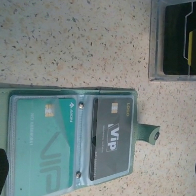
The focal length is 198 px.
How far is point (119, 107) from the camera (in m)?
0.217
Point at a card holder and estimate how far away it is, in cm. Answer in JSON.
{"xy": [0, 128], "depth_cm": 15.6}
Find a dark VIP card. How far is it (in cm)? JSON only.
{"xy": [111, 139], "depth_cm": 21.4}
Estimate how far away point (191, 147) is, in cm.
32.5
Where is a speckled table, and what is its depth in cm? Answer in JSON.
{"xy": [38, 27], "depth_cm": 17.4}
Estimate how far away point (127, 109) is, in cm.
22.4
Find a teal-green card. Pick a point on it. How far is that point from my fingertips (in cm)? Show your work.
Where the fingertips would meet: at (101, 160), depth ≈ 9.3 cm
Teal-green card: at (43, 144), depth ≈ 17.0 cm
Ahead = object depth − fingertip depth = 17.0 − 9.3 = 7.7 cm
Right of the fingertips ≈ -4.9 cm
Down from the fingertips ≈ 1.4 cm
Straight-line distance = √(ahead² + right² + down²) = √(7.7² + (-4.9)² + 1.4²) = 9.2 cm
